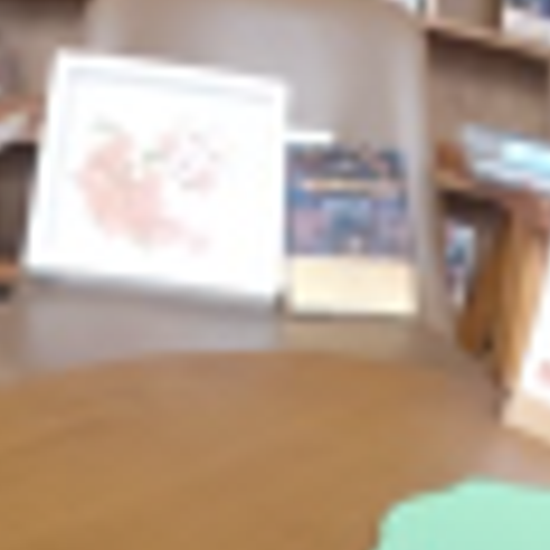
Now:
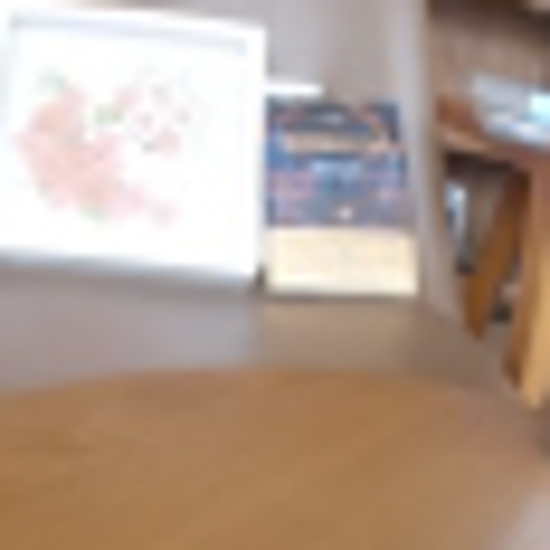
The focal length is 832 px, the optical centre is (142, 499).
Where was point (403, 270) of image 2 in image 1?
[403, 293]
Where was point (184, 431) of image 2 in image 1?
[226, 390]
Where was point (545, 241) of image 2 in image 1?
[521, 267]
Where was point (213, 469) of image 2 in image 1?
[247, 414]
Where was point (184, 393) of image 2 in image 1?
[225, 367]
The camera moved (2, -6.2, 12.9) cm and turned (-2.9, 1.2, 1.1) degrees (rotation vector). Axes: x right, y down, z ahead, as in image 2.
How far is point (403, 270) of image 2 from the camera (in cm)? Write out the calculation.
Match in image 1: (403, 293)
Lens distortion: too large to triangulate
Estimated depth ≈ 78.8 cm
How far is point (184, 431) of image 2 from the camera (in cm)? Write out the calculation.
Match in image 1: (226, 390)
Lens distortion: small
Corrected for the turn = (226, 390) rotated by (2.9, -1.2, -1.1) degrees = (207, 346)
Shift in y = 346 - 431 = -85 px
Pixels from centre = 346 - 499 = -153 px
Depth = (focal length * move down - pixels from centre * move ahead) / shift = (832 * (-6.2) - (-153) * 12.9) / (-85) = (-5158.4 - (-1973.7)) / (-85) = -3184.7 / (-85) = 37.5 cm
